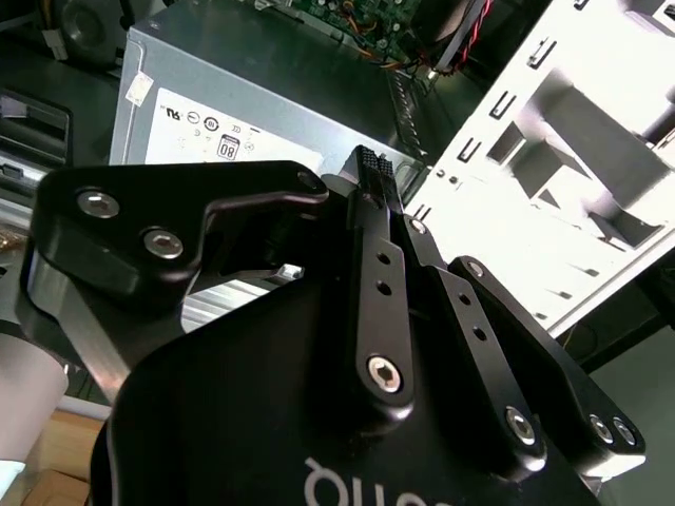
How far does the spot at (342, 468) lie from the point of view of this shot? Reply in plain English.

I'd estimate 0.061 m.

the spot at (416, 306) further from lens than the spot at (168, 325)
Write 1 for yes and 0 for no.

1

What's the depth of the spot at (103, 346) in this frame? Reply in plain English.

Close to 0.070 m.

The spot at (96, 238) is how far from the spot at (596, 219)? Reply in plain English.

I get 0.432 m.

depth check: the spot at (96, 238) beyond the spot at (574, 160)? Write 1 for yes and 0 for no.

0

